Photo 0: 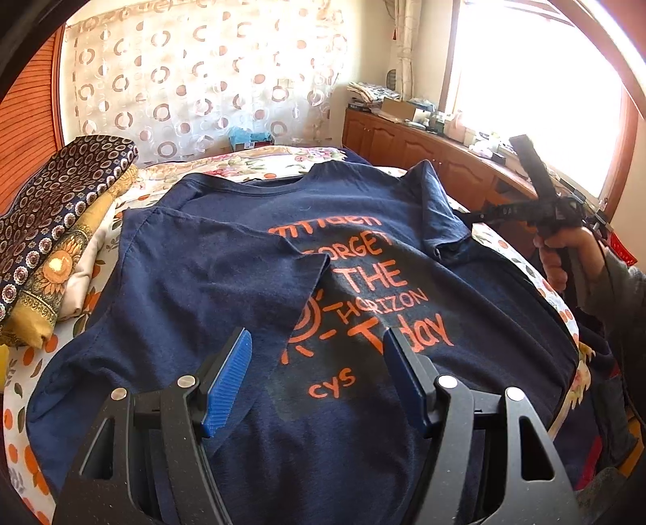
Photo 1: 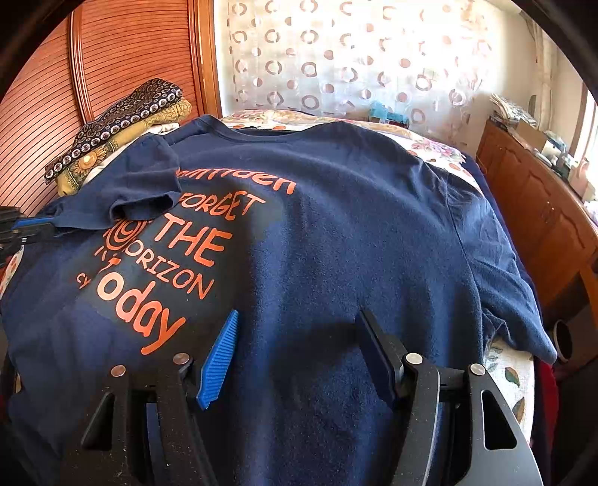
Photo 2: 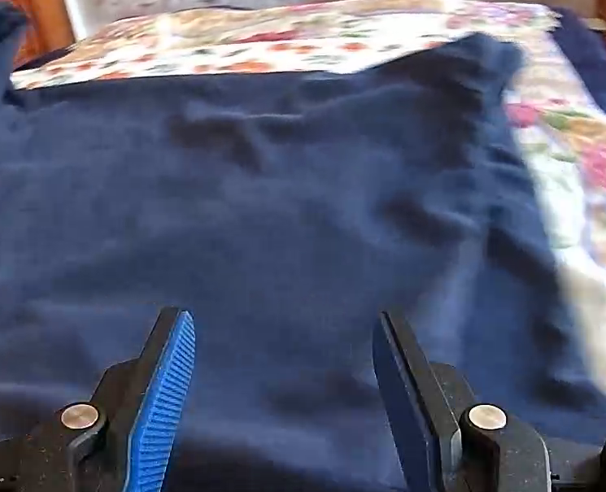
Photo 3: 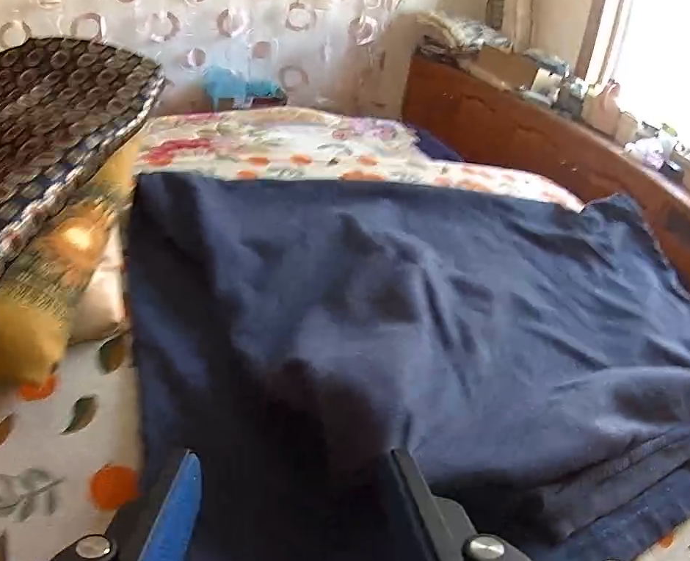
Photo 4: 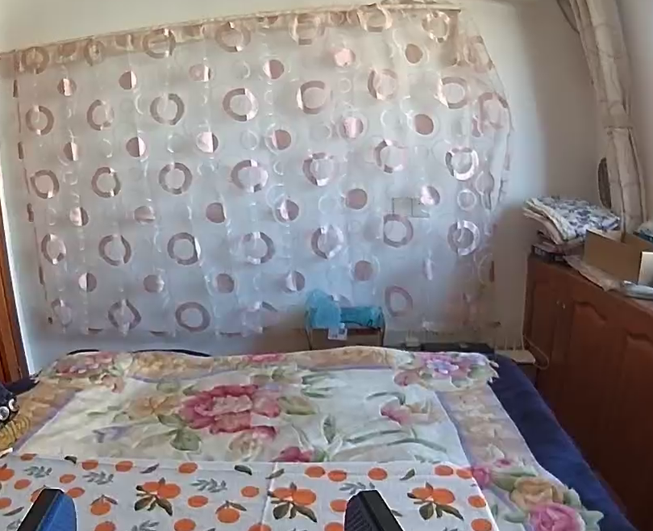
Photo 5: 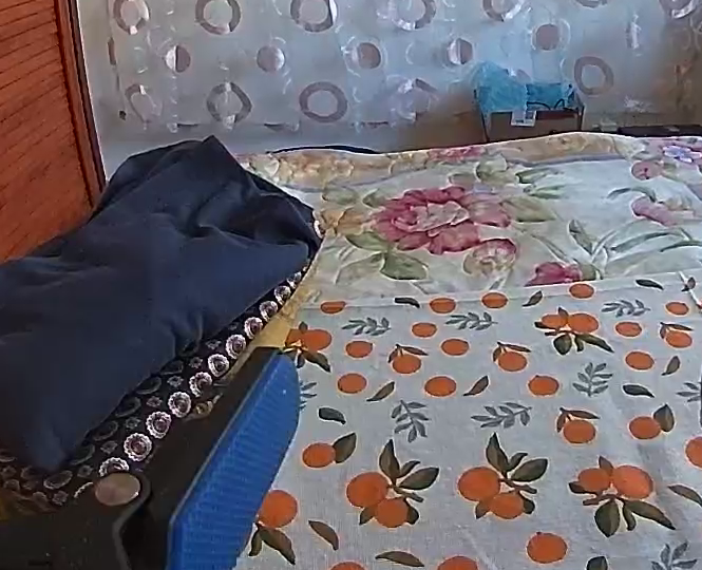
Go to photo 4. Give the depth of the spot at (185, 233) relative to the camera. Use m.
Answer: That's 2.075 metres.
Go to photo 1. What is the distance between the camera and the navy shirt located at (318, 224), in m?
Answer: The camera is 0.199 metres from the navy shirt located at (318, 224).
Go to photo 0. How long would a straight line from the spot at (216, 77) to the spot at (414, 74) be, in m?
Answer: Around 1.580 metres.
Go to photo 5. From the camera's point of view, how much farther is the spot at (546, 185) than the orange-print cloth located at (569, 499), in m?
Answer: Approximately 0.948 metres.
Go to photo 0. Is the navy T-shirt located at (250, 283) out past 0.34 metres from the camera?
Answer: no
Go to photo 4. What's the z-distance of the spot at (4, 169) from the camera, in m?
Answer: I'd say 1.943 metres.
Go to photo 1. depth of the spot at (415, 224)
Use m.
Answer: Somewhere near 0.202 metres.
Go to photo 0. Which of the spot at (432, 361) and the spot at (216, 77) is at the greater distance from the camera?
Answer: The spot at (216, 77).
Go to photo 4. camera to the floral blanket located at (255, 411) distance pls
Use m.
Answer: 1.115 metres or so.
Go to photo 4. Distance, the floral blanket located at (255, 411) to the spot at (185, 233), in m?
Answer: I get 1.158 metres.
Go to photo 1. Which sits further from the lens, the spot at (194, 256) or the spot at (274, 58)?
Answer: The spot at (274, 58) is further.
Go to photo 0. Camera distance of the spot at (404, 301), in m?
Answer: Around 0.194 metres.
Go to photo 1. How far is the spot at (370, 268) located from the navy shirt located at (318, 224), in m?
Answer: I'd say 0.059 metres.
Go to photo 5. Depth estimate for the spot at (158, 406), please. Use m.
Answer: Approximately 0.334 metres.
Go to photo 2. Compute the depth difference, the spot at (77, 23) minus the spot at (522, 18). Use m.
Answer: Depth difference is 0.973 metres.
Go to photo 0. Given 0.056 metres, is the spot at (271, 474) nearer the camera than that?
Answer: no
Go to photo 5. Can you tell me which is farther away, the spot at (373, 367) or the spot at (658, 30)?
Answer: It would be the spot at (658, 30).
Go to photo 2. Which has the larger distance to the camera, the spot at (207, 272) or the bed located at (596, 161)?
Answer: The bed located at (596, 161).
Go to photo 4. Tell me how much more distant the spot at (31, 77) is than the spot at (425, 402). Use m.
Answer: My estimate is 0.732 metres.
